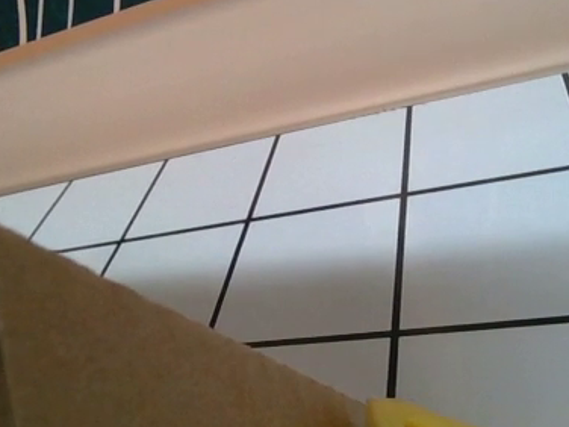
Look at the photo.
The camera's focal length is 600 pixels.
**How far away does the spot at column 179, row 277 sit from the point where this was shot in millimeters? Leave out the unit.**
362

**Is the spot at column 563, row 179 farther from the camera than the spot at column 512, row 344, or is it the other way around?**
spot at column 563, row 179

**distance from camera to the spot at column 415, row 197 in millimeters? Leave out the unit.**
338

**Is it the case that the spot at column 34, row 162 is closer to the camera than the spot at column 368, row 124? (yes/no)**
no

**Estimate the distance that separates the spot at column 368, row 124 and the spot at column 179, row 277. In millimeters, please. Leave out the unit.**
167

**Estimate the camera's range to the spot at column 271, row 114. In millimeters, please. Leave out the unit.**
484

